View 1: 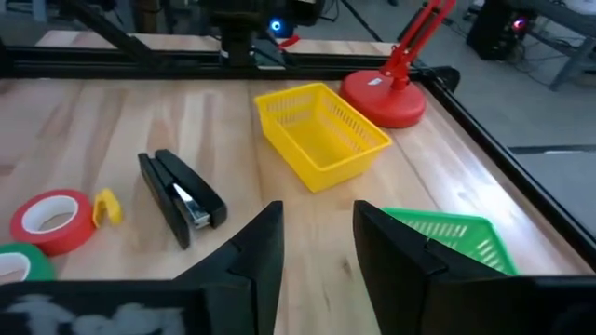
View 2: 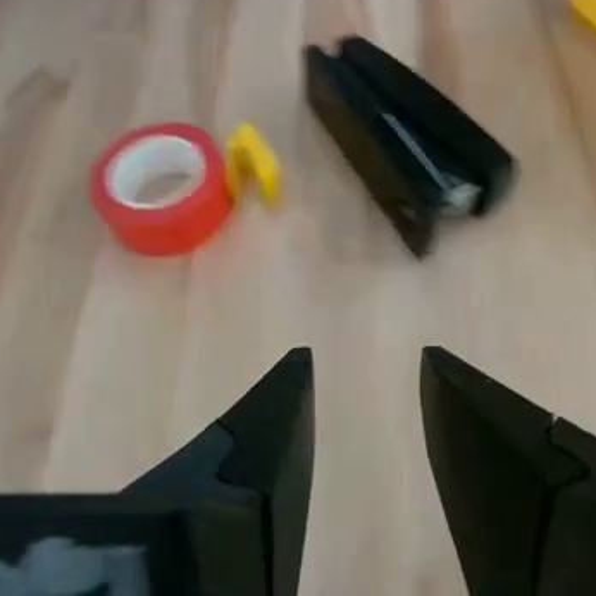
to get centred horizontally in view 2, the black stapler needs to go left.
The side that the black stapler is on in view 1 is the left.
